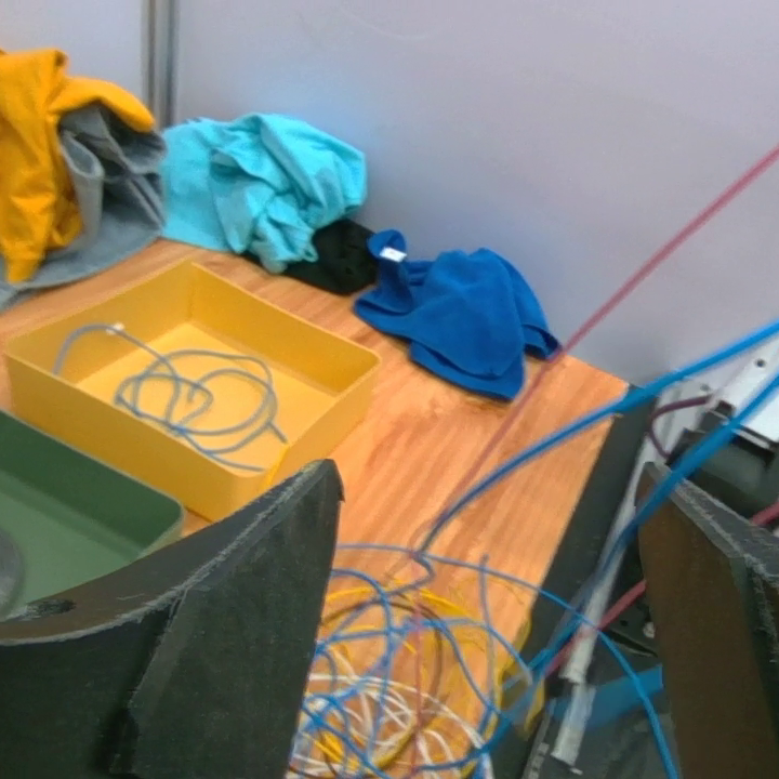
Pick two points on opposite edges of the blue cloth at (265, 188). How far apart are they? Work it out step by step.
Physical size ~ 16.0 cm
Edge pixels: (265, 115), (265, 266)
Size in pixels = 266 - 115 = 151 px
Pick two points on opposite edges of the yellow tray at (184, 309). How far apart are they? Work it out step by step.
Physical size ~ 21.5 cm
Edge pixels: (58, 319), (328, 454)
Size in pixels = sqrt((328 - 58)**2 + (454 - 319)**2) = 302 px
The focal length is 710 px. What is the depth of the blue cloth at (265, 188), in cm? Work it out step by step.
Depth = focal length * physical size / size in pixels = 710 * 16.0 / 151 = 75.2 cm
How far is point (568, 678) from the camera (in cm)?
45.9
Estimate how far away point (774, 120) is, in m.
0.659
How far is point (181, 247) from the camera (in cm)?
73.8
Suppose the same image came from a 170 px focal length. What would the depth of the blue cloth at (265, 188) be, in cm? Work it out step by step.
Depth = focal length * physical size / size in pixels = 170 * 16.0 / 151 = 18.0 cm
